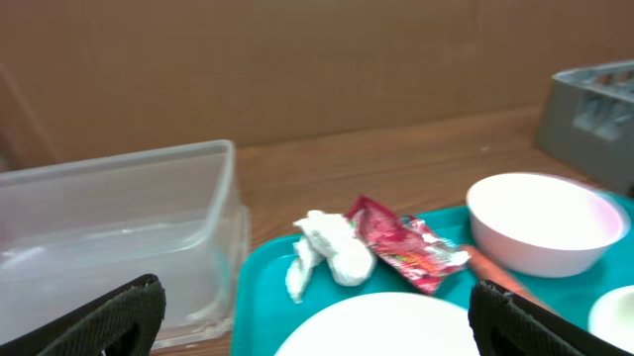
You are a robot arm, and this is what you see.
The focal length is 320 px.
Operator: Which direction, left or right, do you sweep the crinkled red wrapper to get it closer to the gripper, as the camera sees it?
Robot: left
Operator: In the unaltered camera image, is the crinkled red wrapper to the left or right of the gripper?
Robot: right
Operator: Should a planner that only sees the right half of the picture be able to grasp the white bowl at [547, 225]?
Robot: yes
